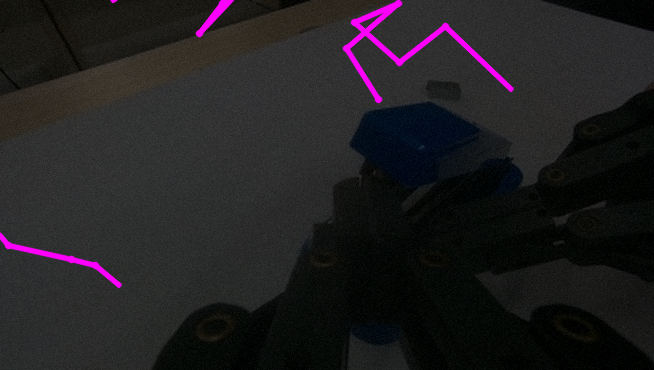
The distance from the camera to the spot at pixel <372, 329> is 130 mm.
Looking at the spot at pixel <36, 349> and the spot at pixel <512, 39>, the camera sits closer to the spot at pixel <36, 349>.
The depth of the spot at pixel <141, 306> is 139 mm.
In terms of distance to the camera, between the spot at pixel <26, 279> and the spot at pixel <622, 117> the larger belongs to the spot at pixel <26, 279>.
